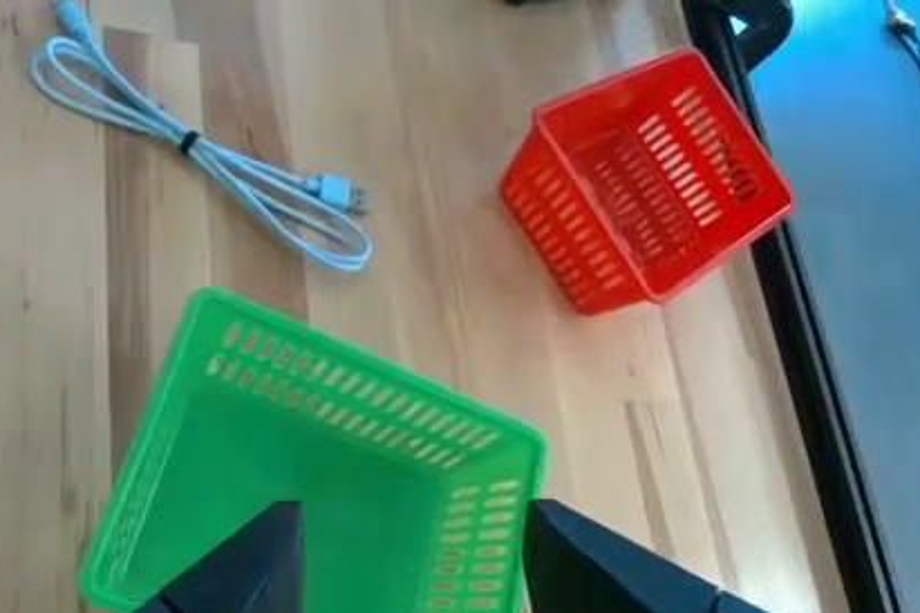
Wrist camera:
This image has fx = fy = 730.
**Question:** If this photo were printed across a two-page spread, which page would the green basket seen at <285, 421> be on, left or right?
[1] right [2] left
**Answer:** 2

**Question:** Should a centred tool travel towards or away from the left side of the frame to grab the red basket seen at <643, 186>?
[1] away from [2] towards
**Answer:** 1

